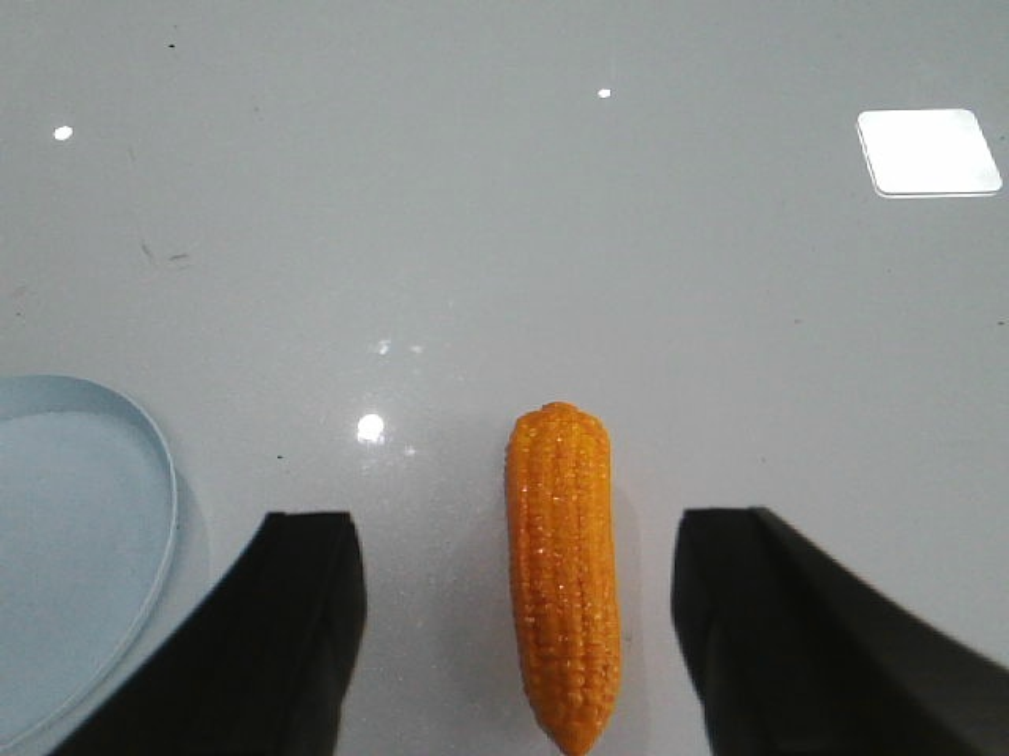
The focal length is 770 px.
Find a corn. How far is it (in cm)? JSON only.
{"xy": [563, 570], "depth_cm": 29.8}
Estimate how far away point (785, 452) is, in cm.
36.5
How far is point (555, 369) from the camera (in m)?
0.40
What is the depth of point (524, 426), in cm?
33.8
